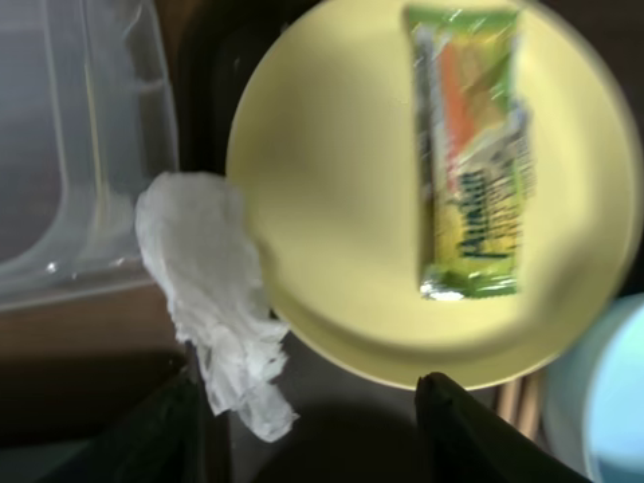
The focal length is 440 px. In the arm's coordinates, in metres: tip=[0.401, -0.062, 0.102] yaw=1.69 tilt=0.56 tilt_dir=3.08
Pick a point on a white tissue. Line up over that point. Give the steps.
White tissue: pixel (199, 254)
Where the gripper would land: (277, 335)
Offset right in the image ≈ -0.032 m
Offset up in the image ≈ 0.035 m
Image right, in the arm's axes = (cos(yaw), sin(yaw)) = (cos(1.69), sin(1.69)) = (-0.119, 0.993)
Image up, in the arm's axes = (-sin(yaw), cos(yaw)) = (-0.993, -0.119)
Move = offset right · image right + offset up · image up = -0.032 · (-0.119, 0.993) + 0.035 · (-0.993, -0.119) = (-0.031, -0.036) m
Goal = tip + move = (0.401, -0.062) + (-0.031, -0.036) = (0.370, -0.098) m
Length of the move = √((-0.031)² + (-0.036)²) = 0.048 m
Lined up to begin with (within 0.02 m)? 0.048 ≥ 0.02, so no
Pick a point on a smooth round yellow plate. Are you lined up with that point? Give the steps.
Smooth round yellow plate: pixel (321, 152)
Where the gripper would land: (277, 335)
Offset right in the image ≈ 0.019 m
Offset up in the image ≈ 0.086 m
Image right, in the arm's axes = (cos(yaw), sin(yaw)) = (cos(1.69), sin(1.69)) = (-0.119, 0.993)
Image up, in the arm's axes = (-sin(yaw), cos(yaw)) = (-0.993, -0.119)
Move = offset right · image right + offset up · image up = 0.019 · (-0.119, 0.993) + 0.086 · (-0.993, -0.119) = (-0.088, 0.009) m
Goal = tip + move = (0.401, -0.062) + (-0.088, 0.009) = (0.313, -0.053) m
Length of the move = √((-0.088)² + 0.009²) = 0.088 m
Lined up (within 0.02 m)? 0.088 ≥ 0.02, so no
